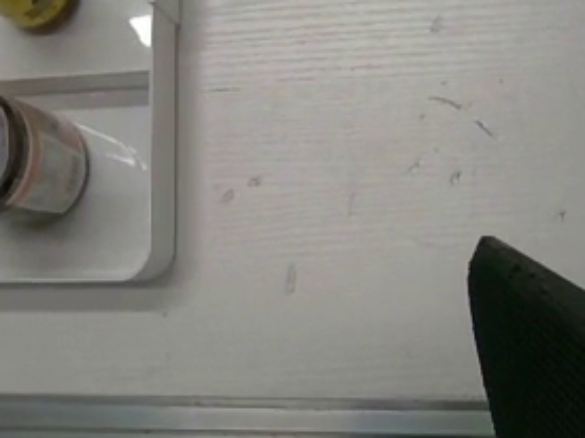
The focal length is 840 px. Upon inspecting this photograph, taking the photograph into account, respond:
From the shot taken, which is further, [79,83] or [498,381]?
[79,83]

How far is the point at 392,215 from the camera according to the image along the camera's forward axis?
407 mm

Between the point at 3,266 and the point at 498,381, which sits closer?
the point at 498,381

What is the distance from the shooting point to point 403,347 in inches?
15.83

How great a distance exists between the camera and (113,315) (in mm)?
430

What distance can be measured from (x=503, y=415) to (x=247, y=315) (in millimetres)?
291

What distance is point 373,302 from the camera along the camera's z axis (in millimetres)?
406

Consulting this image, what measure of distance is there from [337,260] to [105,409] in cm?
14.2

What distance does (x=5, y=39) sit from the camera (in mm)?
446

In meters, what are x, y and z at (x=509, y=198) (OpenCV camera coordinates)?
(0.102, -0.010, 0.397)

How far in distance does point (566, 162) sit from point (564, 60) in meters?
0.05

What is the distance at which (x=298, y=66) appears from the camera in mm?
421

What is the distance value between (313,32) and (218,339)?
0.16 metres

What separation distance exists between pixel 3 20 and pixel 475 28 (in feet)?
0.83

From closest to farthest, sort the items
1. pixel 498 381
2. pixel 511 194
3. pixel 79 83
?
pixel 498 381, pixel 511 194, pixel 79 83

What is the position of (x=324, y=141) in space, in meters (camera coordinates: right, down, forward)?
(0.016, -0.039, 0.416)

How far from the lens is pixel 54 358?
17.11 inches

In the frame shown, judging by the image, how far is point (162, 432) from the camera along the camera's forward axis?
0.42 metres

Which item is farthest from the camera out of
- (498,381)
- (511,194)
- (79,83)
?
(79,83)

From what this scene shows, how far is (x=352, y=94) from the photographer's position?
415 millimetres

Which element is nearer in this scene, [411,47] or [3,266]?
[411,47]

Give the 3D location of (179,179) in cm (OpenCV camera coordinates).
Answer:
(-5.8, -2.1, 42.8)

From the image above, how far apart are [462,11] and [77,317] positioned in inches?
9.84
